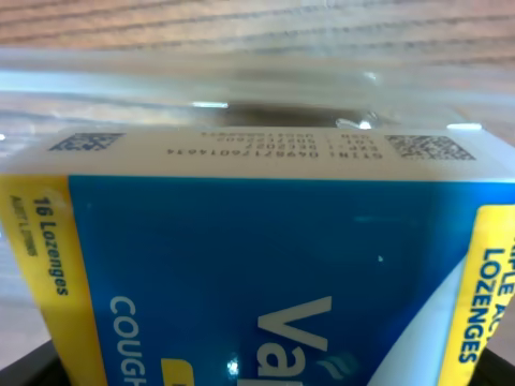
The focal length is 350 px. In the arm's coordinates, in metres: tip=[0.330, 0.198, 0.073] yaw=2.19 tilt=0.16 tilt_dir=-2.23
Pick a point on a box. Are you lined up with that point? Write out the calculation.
Box: pixel (275, 269)
Spot straight below the gripper: (269, 215)
Gap right in the image ≈ 0.004 m
Gap up in the image ≈ 0.033 m, after correcting for the viewing angle (in raw pixels, the point is below the landing spot)
Image right, in the arm's axes = (cos(yaw), sin(yaw)) = (cos(2.19), sin(2.19)) = (-0.580, 0.814)
Image up, in the arm's axes = (-sin(yaw), cos(yaw)) = (-0.814, -0.580)
Move = gap right × image right + gap up × image up = 0.004 × (-0.580, 0.814) + 0.033 × (-0.814, -0.580) = (-0.029, -0.016) m
Target = tip + move = (0.330, 0.198) + (-0.029, -0.016) = (0.301, 0.182) m
Length of the move = √((-0.029)² + (-0.016)²) = 0.033 m
Lined up (within 0.02 m)? 0.033 ≥ 0.02, so no
